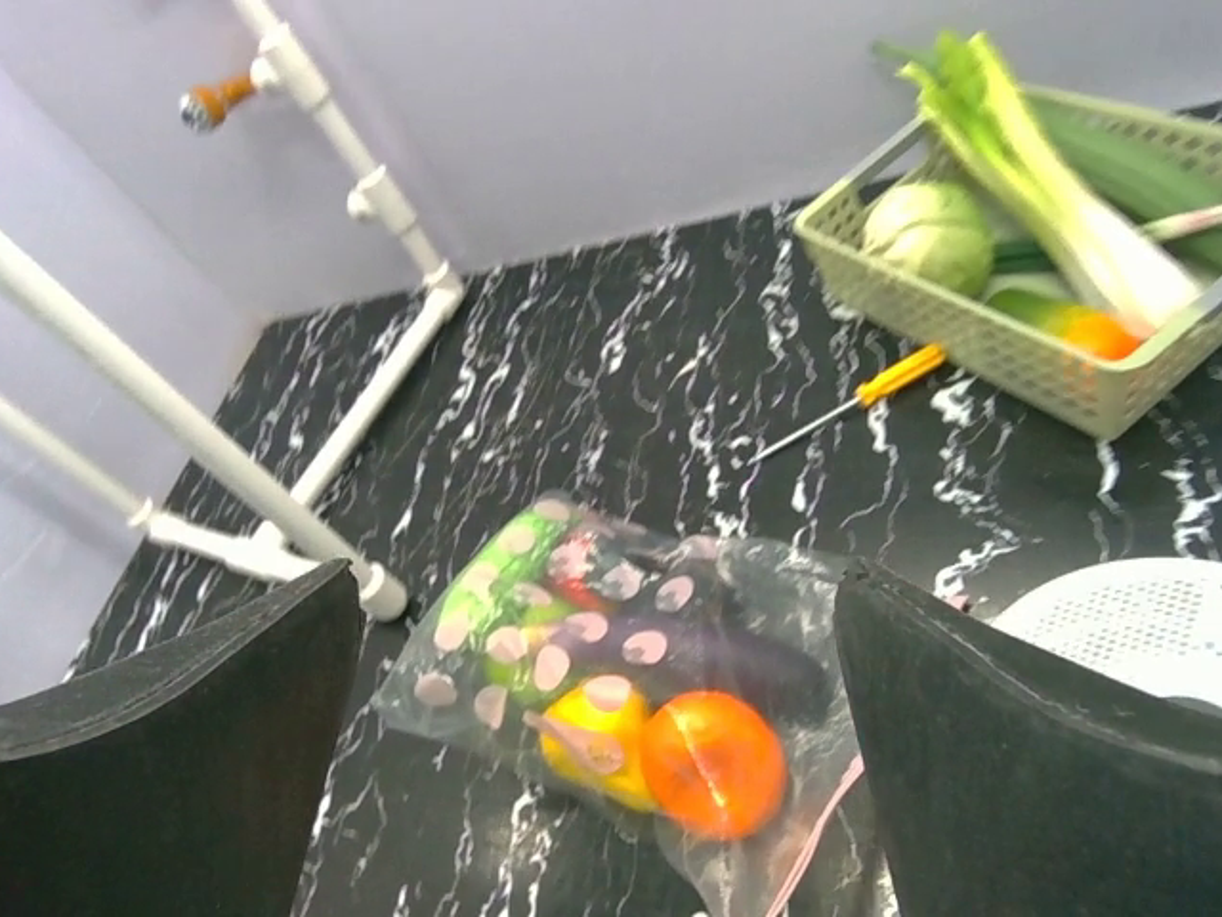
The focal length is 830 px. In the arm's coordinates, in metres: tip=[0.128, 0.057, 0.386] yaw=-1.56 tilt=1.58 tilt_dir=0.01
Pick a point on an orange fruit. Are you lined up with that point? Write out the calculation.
Orange fruit: pixel (709, 744)
Going straight down, the gripper lands: below the picture
Offset right in the picture ≈ -0.075 m
Offset up in the picture ≈ 0.093 m
Picture right, in the arm's axes = (cos(yaw), sin(yaw)) = (cos(-1.56), sin(-1.56)) = (0.011, -1.000)
Picture up, in the arm's axes = (-sin(yaw), cos(yaw)) = (1.000, 0.011)
Move = offset right · picture right + offset up · picture up = -0.075 · (0.011, -1.000) + 0.093 · (1.000, 0.011) = (0.092, 0.076) m
Goal = tip + move = (0.128, 0.057) + (0.092, 0.076) = (0.220, 0.133) m
Distance to move = √(0.092² + 0.076²) = 0.119 m
Lined up (within 0.02 m)? 0.119 ≥ 0.02, so no
